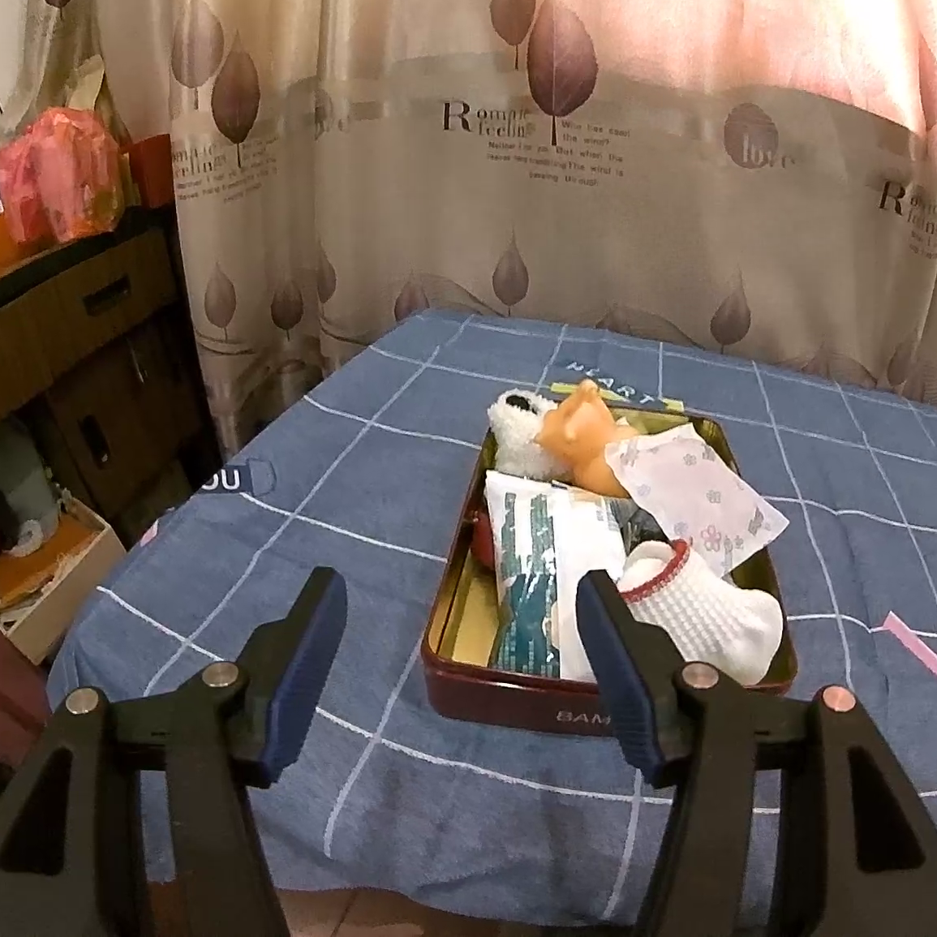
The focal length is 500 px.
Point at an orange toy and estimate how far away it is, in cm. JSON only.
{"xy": [582, 439], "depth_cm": 28.1}
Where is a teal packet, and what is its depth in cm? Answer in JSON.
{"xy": [534, 556], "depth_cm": 24.8}
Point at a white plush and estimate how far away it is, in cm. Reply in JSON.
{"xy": [522, 443], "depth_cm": 31.4}
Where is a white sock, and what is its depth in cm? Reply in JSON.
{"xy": [704, 613], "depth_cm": 18.3}
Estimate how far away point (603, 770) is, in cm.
18.8
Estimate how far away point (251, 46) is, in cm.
46.6
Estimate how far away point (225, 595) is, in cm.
27.7
